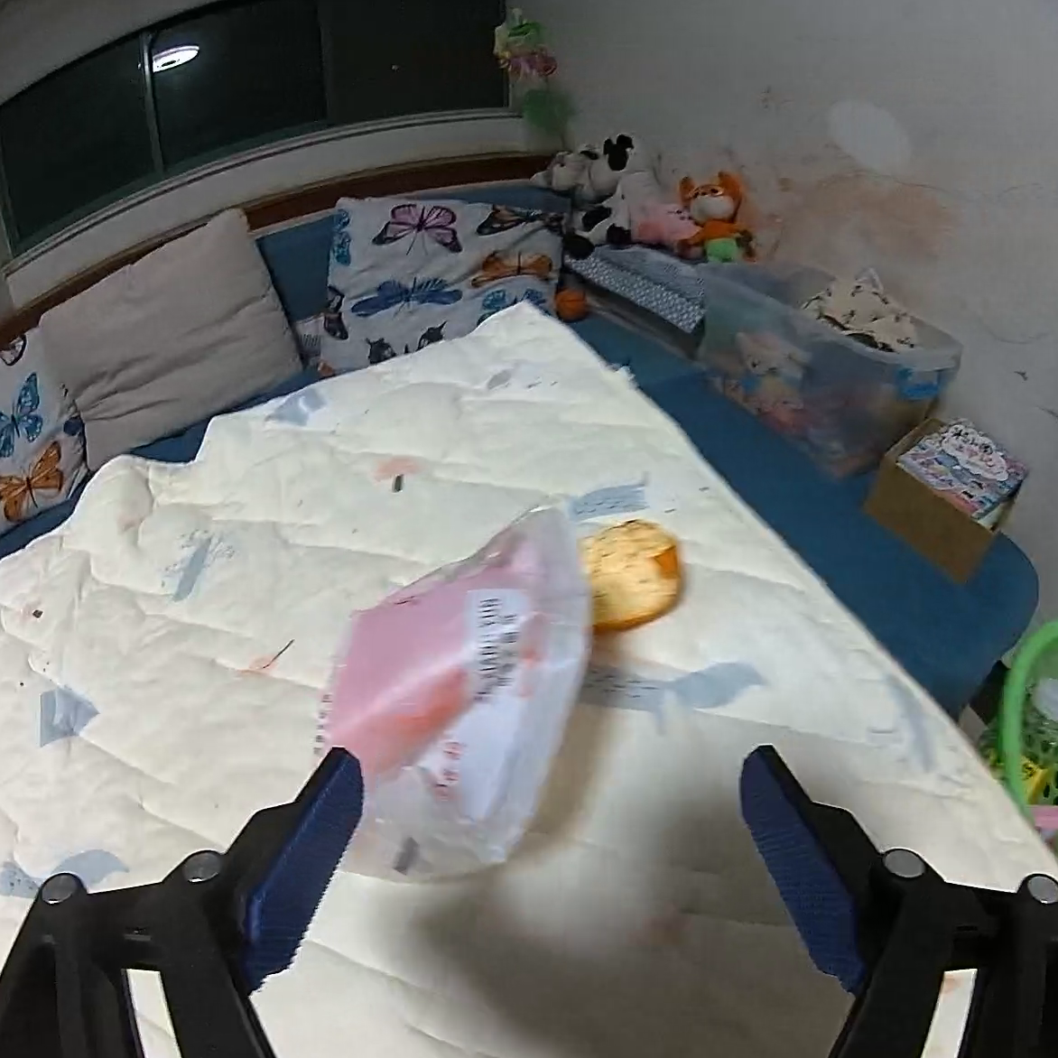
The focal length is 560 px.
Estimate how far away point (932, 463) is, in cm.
70.9
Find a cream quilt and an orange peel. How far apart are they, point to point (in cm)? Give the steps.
Cream quilt: at (260, 553), depth ≈ 27.1 cm
Orange peel: at (632, 572), depth ≈ 22.7 cm
Offset across the image ≈ 19.0 cm
Depth offset = 27.1 − 22.7 = 4.4 cm
Straight-line distance = √(offset across the image² + depth offset²) = √(19.0² + 4.4²) = 19.5 cm
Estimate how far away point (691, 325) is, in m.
1.000
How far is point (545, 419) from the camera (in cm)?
33.4
